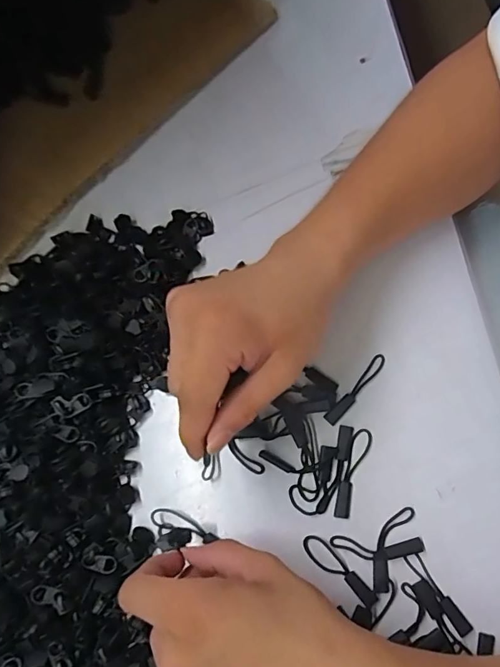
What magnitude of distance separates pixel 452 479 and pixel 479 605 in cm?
8.0

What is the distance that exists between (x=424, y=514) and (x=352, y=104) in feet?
1.38

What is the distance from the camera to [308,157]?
0.51 metres

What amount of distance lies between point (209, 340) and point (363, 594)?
7.29 inches

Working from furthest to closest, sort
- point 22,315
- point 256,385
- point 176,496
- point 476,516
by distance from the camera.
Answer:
point 22,315 > point 176,496 > point 476,516 > point 256,385

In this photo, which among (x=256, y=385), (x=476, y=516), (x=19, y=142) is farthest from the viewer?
(x=19, y=142)

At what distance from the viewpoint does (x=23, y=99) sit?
42.5 cm

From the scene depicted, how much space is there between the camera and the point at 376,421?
0.29m

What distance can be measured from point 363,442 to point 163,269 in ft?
0.62

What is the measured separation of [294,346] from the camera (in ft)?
0.77

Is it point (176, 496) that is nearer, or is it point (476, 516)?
point (476, 516)

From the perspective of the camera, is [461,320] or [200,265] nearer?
[461,320]

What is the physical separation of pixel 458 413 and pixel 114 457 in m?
0.23

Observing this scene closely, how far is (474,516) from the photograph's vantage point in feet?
0.85

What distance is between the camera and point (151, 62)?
0.43 m

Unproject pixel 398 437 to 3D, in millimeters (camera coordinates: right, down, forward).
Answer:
(103, 72, 286)

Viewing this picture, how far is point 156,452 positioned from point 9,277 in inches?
6.80

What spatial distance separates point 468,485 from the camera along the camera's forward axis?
0.875ft

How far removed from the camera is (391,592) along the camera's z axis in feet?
0.81

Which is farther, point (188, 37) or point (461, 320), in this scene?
point (188, 37)

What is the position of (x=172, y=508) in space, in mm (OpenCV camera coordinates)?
(-50, 119, 296)

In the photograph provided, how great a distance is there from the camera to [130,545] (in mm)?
280

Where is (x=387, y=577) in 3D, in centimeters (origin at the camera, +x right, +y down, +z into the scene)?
(8.7, 15.5, 25.0)
